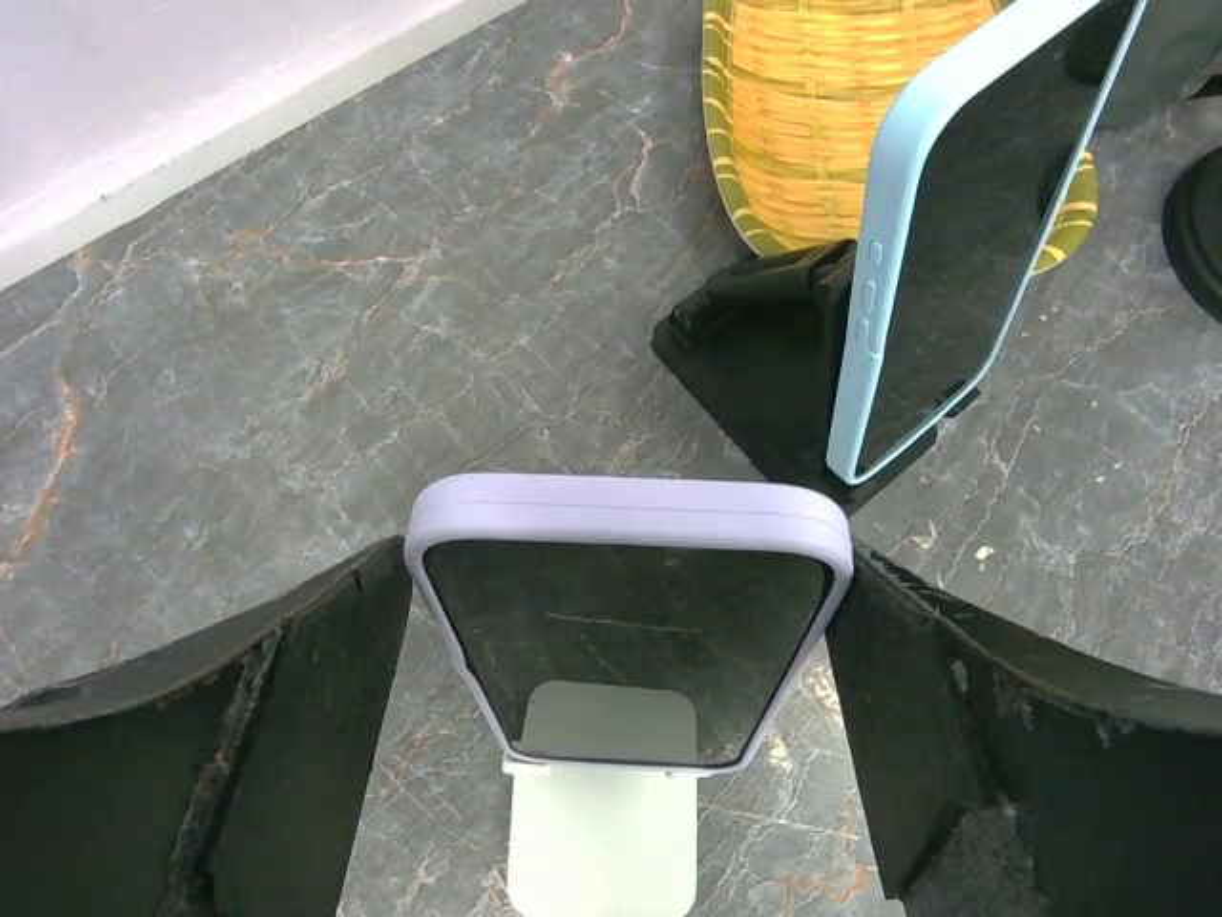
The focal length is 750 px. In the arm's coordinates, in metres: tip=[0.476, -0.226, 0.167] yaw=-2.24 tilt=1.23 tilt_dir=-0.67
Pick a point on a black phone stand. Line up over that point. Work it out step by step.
Black phone stand: pixel (753, 342)
Spot straight below the gripper: (613, 555)
Gap right in the picture ≈ 0.058 m
Gap up in the picture ≈ 0.122 m
Picture right, in the arm's axes = (cos(yaw), sin(yaw)) = (cos(-2.24), sin(-2.24)) = (-0.620, -0.784)
Picture up, in the arm's axes = (-sin(yaw), cos(yaw)) = (0.784, -0.620)
Move = gap right × picture right + gap up × picture up = 0.058 × (-0.620, -0.784) + 0.122 × (0.784, -0.620) = (0.060, -0.121) m
Target = tip + move = (0.476, -0.226) + (0.060, -0.121) = (0.536, -0.347) m
Length of the move = √(0.060² + (-0.121)²) = 0.135 m
Lined up to begin with (within 0.02 m)? 0.135 ≥ 0.02, so no
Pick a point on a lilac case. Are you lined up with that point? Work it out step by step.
Lilac case: pixel (503, 507)
Spot straight below the gripper: (613, 555)
Gap right in the picture ≈ -0.016 m
Gap up in the picture ≈ 0.000 m
Picture right, in the arm's axes = (cos(yaw), sin(yaw)) = (cos(-2.24), sin(-2.24)) = (-0.620, -0.784)
Picture up, in the arm's axes = (-sin(yaw), cos(yaw)) = (0.784, -0.620)
Move = gap right × picture right + gap up × picture up = -0.016 × (-0.620, -0.784) + 0.000 × (0.784, -0.620) = (0.010, 0.013) m
Target = tip + move = (0.476, -0.226) + (0.010, 0.013) = (0.486, -0.213) m
Length of the move = √(0.010² + 0.013²) = 0.016 m
Lined up (within 0.02 m)? 0.016 < 0.02, so yes
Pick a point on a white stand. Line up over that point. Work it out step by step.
White stand: pixel (600, 831)
Spot straight below the gripper: (613, 555)
Gap right in the picture ≈ -0.006 m
Gap up in the picture ≈ -0.066 m
Picture right, in the arm's axes = (cos(yaw), sin(yaw)) = (cos(-2.24), sin(-2.24)) = (-0.620, -0.784)
Picture up, in the arm's axes = (-sin(yaw), cos(yaw)) = (0.784, -0.620)
Move = gap right × picture right + gap up × picture up = -0.006 × (-0.620, -0.784) + (-0.066) × (0.784, -0.620) = (-0.048, 0.046) m
Target = tip + move = (0.476, -0.226) + (-0.048, 0.046) = (0.428, -0.180) m
Length of the move = √((-0.048)² + 0.046²) = 0.066 m
Lined up to begin with (within 0.02 m)? 0.066 ≥ 0.02, so no
